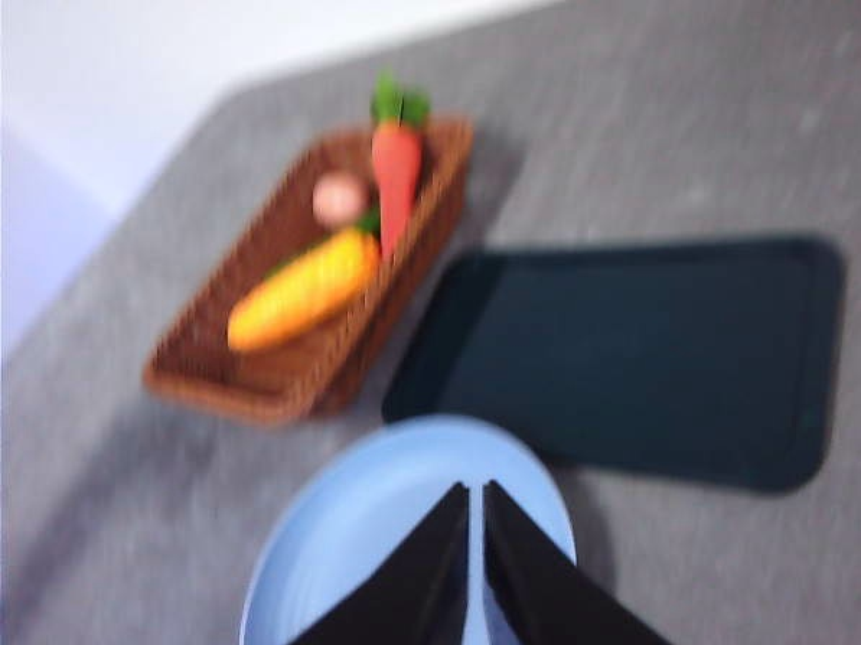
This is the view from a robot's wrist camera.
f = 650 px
| the light-blue plate @ (356, 511) alignment move from the gripper's centerline | Left 3 in / down 7 in. |
| the brown wicker basket @ (312, 374) lateral offset from jaws | Left 4 in. |
